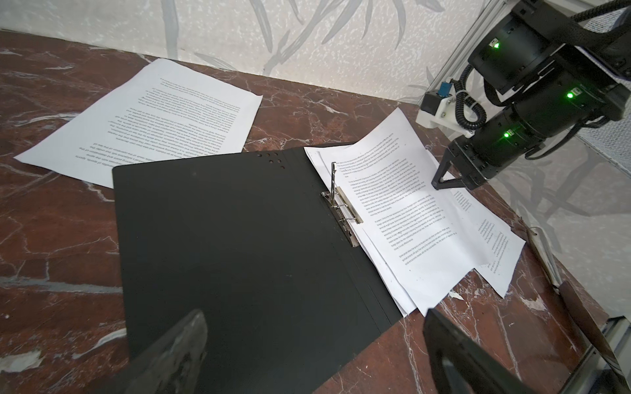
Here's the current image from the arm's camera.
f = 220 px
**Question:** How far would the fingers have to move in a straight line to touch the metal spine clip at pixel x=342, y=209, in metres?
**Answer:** I estimate 0.276m.

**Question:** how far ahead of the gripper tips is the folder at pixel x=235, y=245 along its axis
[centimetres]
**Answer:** Roughly 15.7cm ahead of the tips.

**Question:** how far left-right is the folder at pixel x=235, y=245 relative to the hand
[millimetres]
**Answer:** It's 94mm to the left.

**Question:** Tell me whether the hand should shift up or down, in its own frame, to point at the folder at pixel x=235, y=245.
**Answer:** Move down.

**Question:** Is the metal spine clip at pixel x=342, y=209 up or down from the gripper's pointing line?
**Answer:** Move the gripper down.

